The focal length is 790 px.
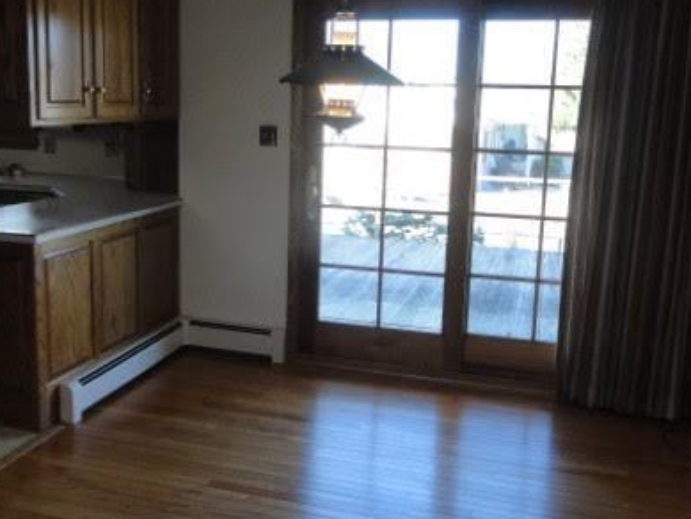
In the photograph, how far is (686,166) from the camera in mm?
3715

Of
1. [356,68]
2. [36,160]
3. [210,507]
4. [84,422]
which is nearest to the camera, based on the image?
[356,68]

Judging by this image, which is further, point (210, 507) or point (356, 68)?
point (210, 507)

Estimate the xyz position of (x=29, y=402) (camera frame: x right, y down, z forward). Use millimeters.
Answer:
(-1394, 631, 3426)

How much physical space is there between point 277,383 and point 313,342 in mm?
404

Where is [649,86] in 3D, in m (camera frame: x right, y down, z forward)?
(1.37, -0.79, 3.69)

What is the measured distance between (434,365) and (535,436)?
2.64ft

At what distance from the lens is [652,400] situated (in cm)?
392

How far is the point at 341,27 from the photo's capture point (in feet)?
7.01

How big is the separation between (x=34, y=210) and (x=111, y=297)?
578mm

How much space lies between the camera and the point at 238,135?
439cm

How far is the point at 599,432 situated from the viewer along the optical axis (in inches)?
149

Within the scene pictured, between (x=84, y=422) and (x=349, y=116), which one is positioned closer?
(x=349, y=116)

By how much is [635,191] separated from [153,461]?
97.6 inches

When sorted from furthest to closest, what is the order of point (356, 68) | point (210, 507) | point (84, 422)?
point (84, 422) → point (210, 507) → point (356, 68)

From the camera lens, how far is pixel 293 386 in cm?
419

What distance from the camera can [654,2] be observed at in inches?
143

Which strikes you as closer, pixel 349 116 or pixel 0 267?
pixel 349 116

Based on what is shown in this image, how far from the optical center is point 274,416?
12.4 feet

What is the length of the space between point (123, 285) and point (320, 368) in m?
1.19

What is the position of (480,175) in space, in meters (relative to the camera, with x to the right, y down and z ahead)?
(0.69, -0.44, 4.12)

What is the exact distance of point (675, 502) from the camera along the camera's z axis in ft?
10.4

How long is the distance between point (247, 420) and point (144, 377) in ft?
2.60
